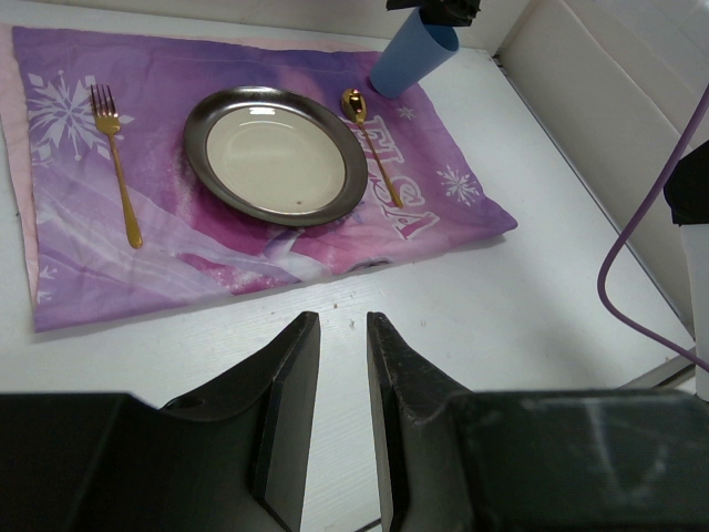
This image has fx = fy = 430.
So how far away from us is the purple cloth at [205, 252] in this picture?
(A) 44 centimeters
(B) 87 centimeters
A
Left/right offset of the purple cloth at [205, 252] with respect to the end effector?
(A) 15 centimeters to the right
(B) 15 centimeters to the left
B
